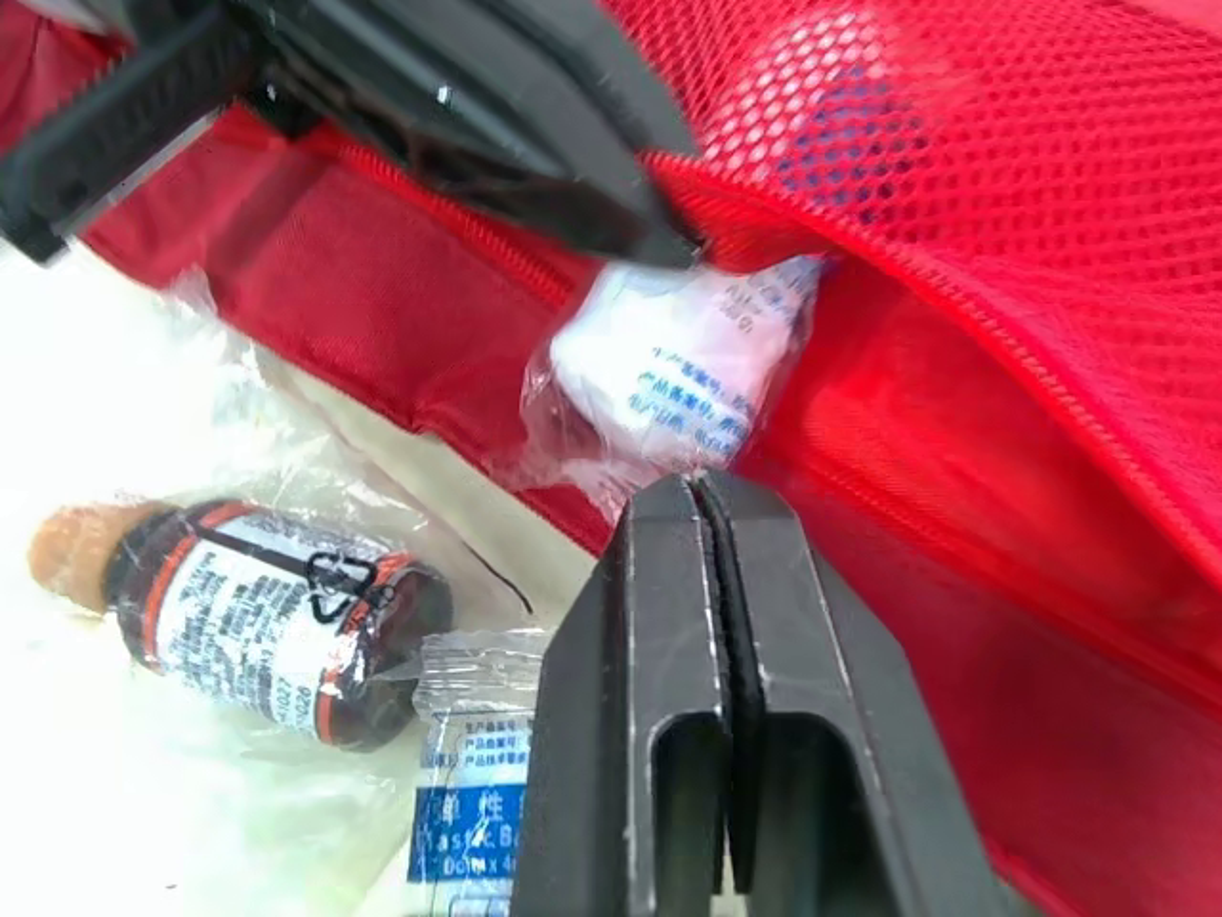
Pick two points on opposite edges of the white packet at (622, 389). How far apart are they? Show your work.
True size ≈ 4.2 cm
Opposite edges: (525, 393), (778, 385)
Size in pixels = √((778 - 525)² + (393 - 385)²) = 253 px
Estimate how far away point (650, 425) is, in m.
0.111
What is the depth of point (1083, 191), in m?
0.113
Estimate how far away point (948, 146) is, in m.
0.113
